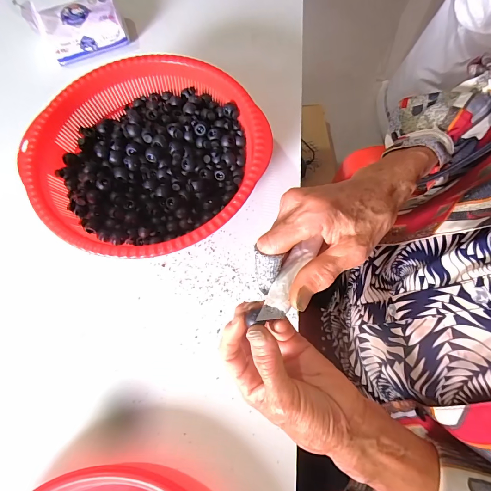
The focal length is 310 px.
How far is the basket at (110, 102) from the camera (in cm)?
34.8
